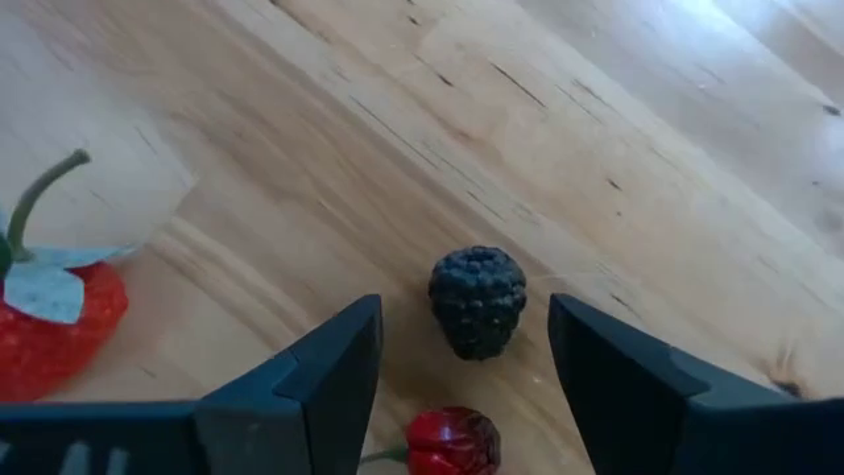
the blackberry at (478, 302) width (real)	2.2cm.
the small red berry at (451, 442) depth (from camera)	9.7cm.
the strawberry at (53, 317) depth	7.6cm.
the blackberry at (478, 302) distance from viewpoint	9.7cm.
